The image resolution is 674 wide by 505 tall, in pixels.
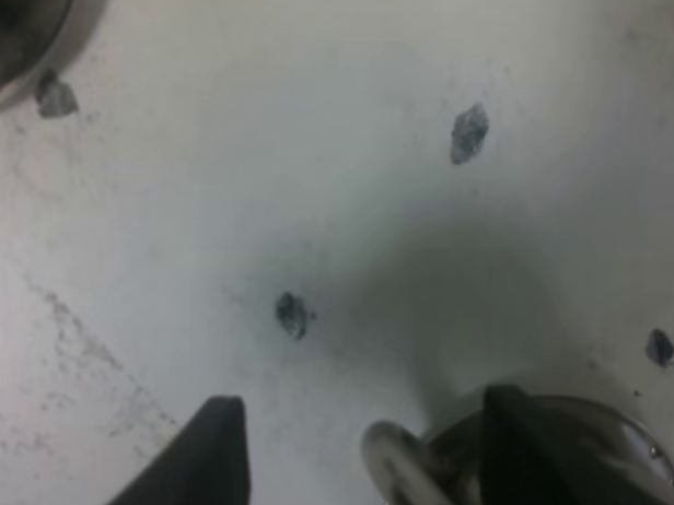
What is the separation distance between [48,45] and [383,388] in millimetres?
125

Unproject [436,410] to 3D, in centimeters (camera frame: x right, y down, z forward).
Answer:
(2.9, 4.6, 19.1)

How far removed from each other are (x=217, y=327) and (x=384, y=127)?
0.071 m

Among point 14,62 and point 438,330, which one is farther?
point 438,330

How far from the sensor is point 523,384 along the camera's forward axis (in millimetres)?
193

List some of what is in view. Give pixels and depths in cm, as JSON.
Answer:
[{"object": "handle", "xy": [391, 457], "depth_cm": 18.7}]

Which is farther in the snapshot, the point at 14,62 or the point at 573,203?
the point at 573,203

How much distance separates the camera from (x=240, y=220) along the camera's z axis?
0.582 ft

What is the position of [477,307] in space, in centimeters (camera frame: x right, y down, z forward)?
(4.0, 1.6, 18.8)

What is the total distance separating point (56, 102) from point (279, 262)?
7.0cm

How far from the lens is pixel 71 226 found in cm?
17.3

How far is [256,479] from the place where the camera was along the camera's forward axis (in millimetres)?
188

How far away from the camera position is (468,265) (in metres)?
0.186

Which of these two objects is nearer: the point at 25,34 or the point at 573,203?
the point at 25,34

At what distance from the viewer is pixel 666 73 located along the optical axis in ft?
0.608

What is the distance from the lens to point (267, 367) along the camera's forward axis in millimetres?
184

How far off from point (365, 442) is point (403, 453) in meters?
0.011

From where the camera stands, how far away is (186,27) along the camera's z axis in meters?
0.169
